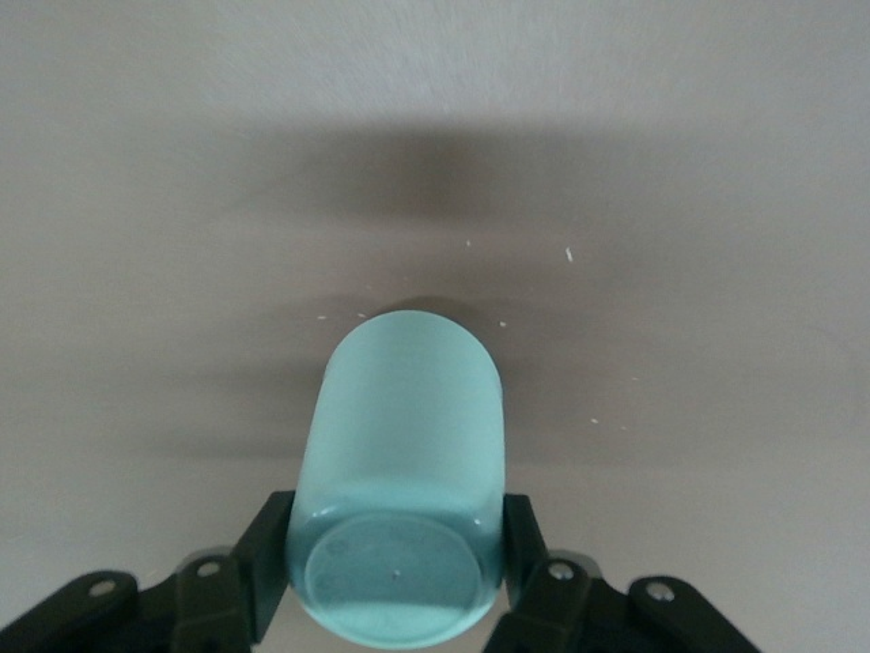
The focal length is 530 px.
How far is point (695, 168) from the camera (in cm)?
19.6
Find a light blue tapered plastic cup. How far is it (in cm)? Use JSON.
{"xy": [394, 538], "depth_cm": 12.3}
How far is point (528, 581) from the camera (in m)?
0.110
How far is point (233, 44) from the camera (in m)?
0.180
